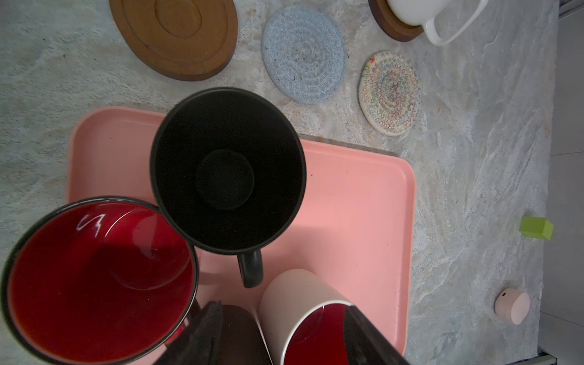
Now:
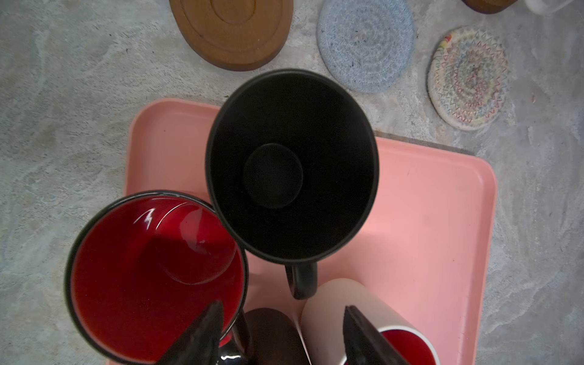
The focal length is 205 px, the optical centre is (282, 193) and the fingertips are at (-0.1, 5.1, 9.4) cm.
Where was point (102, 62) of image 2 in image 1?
[35, 67]
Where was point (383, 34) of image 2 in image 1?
[319, 53]
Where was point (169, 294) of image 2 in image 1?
[122, 301]
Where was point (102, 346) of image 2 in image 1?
[47, 354]
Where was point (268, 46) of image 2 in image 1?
[215, 59]
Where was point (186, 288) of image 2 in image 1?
[139, 294]
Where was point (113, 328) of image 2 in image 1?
[59, 337]
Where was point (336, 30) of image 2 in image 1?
[279, 48]
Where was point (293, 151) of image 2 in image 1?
[244, 156]
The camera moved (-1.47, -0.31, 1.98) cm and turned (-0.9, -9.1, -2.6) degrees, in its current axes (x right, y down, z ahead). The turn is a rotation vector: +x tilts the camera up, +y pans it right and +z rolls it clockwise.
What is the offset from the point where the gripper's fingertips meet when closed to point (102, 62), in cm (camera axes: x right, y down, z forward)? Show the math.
Match in image 1: (35, 67)
Lens distortion: small, but non-square pixels can throw off triangulation
Depth: about 17.7 cm
Right of the camera: about -15.5 cm
Down from the camera: about -10.6 cm
Offset = (right, down, depth) - fingertips = (-15.5, -10.6, 17.7) - (-0.1, 5.1, 9.4) = (-15.4, -15.7, 8.3) cm
Between the fingers? no
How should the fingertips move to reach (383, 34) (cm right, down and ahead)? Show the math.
Match in image 1: (319, 53)
Lens distortion: small, but non-square pixels can throw off triangulation
Depth: about 21.2 cm
Right of the camera: about 10.5 cm
Down from the camera: about -15.5 cm
Offset = (right, down, depth) - fingertips = (10.5, -15.5, 21.2) - (-0.1, 5.1, 9.4) = (10.6, -20.6, 11.8) cm
Between the fingers? no
